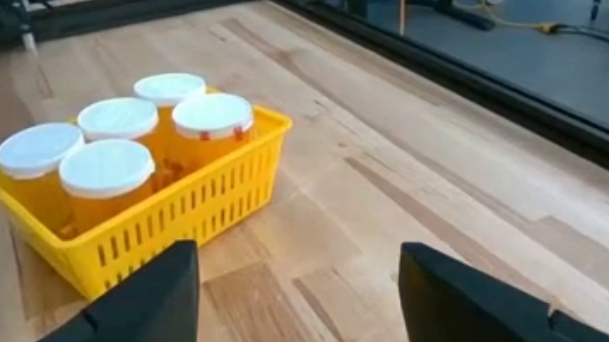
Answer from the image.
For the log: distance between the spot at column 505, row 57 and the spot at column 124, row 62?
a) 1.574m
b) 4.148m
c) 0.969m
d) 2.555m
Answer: d)
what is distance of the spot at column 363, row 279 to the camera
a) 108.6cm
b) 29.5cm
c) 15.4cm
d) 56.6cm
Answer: b)
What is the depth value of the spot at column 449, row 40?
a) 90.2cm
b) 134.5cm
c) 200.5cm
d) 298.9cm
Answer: d)
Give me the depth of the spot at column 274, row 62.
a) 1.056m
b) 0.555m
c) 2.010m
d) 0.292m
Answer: b)
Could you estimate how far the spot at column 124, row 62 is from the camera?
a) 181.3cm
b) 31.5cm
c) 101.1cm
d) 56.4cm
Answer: d)
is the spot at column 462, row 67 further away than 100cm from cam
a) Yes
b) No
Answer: b)
